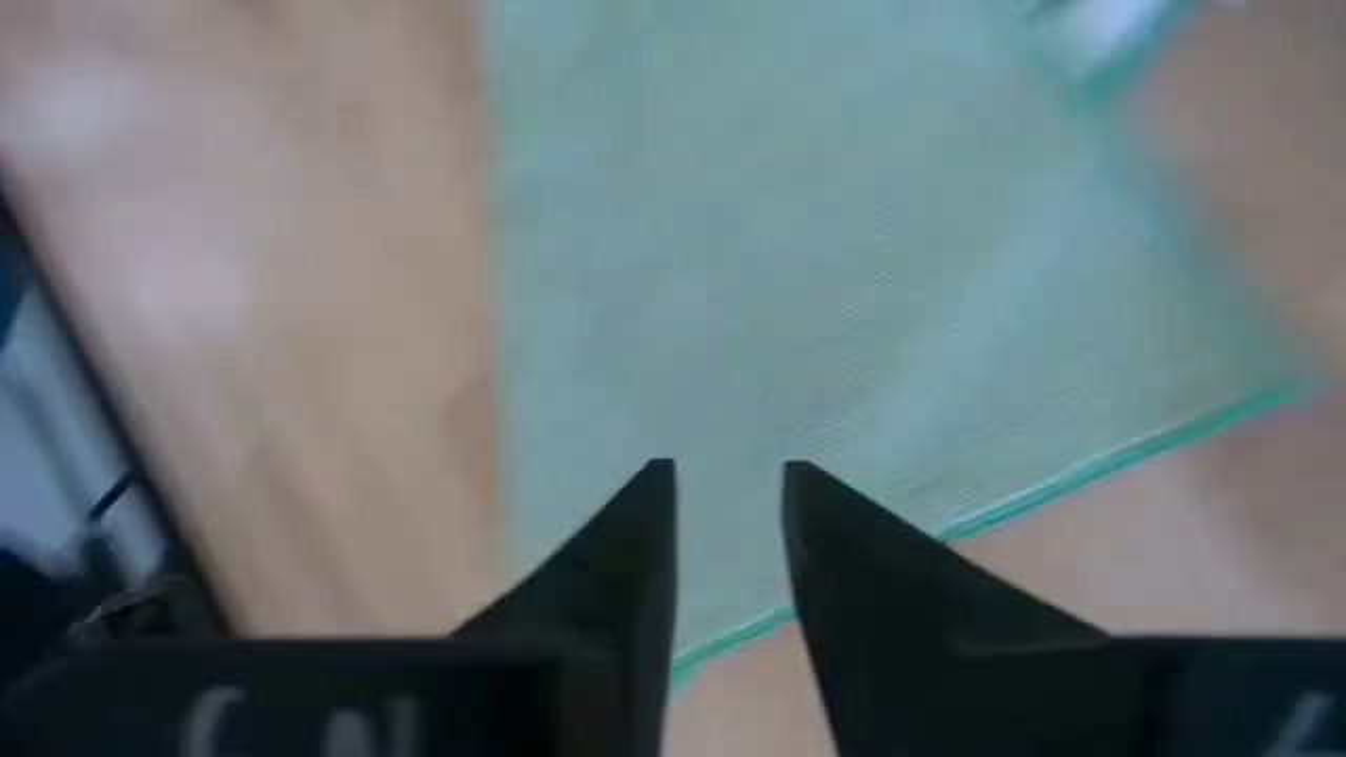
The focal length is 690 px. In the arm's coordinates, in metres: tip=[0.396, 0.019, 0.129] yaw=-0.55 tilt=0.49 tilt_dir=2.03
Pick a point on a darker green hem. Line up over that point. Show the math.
Darker green hem: pixel (1094, 474)
Where the gripper would land: (866, 393)
Gap right in the image ≈ 0.069 m
Gap up in the image ≈ -0.022 m
Image right, in the arm's axes = (cos(yaw), sin(yaw)) = (cos(-0.55), sin(-0.55)) = (0.853, -0.523)
Image up, in the arm's axes = (-sin(yaw), cos(yaw)) = (0.523, 0.853)
Move = gap right × image right + gap up × image up = 0.069 × (0.853, -0.523) + (-0.022) × (0.523, 0.853) = (0.047, -0.055) m
New position = tip + move = (0.396, 0.019) + (0.047, -0.055) = (0.443, -0.036) m
Distance to move = √(0.047² + (-0.055)²) = 0.072 m
Lined up before moving (within 0.02 m)? 0.072 ≥ 0.02, so no
